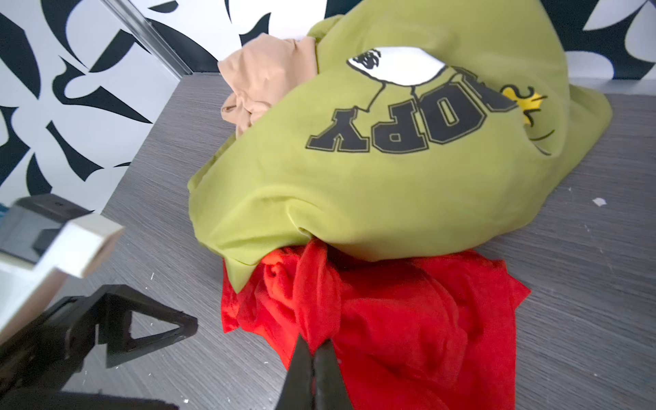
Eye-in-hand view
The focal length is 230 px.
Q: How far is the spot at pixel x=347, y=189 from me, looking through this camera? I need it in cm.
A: 15.9 cm.
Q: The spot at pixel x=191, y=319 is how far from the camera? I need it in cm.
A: 22.5 cm.
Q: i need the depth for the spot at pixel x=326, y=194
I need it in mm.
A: 163 mm.
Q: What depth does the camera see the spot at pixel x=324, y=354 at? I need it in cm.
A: 7.5 cm.
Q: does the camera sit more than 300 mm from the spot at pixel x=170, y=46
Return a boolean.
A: True
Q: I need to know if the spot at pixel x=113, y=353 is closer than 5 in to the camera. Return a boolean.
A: False
